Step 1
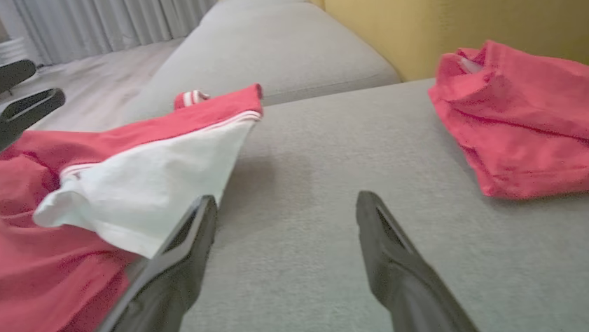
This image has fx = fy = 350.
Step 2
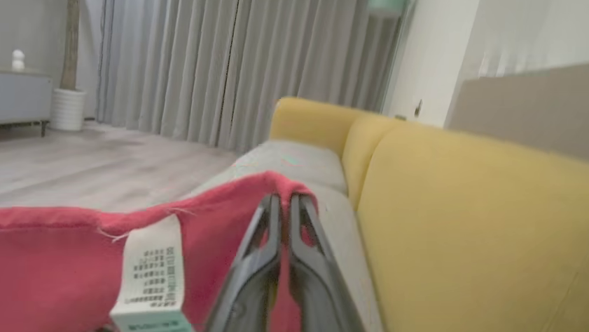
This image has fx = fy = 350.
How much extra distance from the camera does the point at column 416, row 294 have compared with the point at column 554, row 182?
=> 17.1cm more distance.
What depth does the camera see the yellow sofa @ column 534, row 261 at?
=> I'd say 35.1cm.
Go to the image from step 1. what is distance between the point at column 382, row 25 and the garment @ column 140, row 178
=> Best guess: 71.2cm.
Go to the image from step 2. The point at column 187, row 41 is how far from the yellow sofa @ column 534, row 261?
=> About 381.0cm apart.
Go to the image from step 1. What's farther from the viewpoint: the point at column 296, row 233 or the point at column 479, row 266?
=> The point at column 296, row 233, by depth.
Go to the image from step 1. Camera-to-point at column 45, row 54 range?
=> Depth: 356.8cm.
